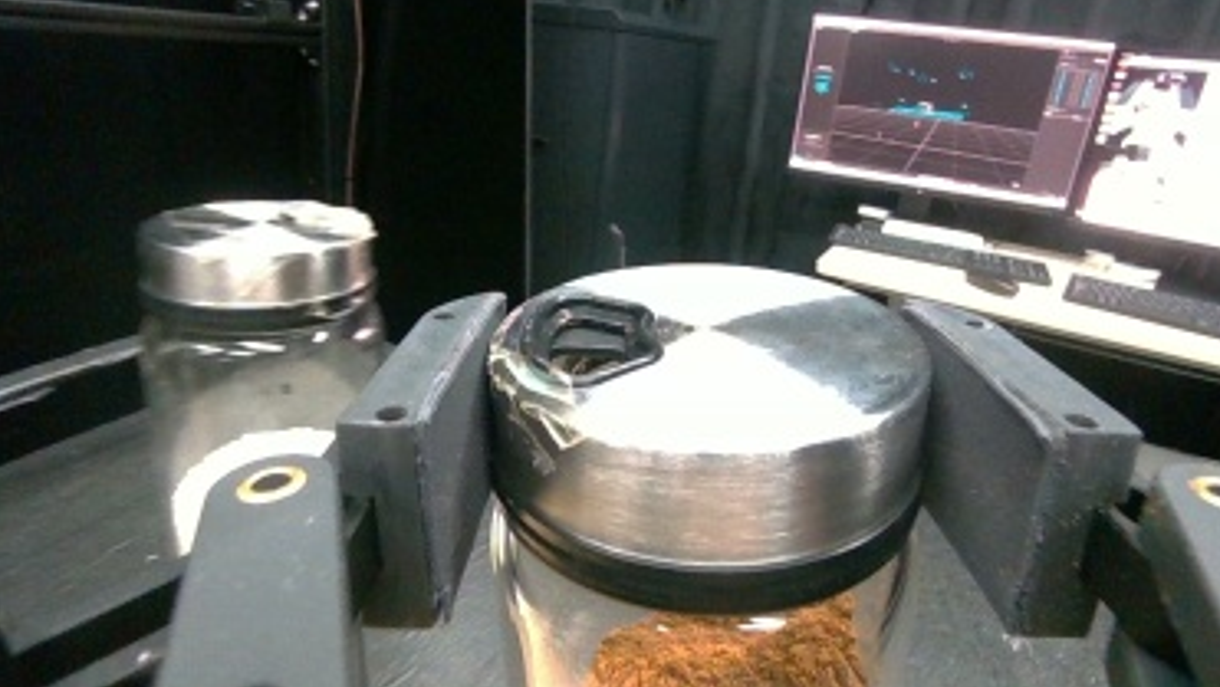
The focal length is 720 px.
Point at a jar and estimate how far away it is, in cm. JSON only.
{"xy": [711, 386], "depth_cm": 8.1}
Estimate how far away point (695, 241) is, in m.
2.237
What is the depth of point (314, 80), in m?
1.312
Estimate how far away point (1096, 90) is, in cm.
157.0
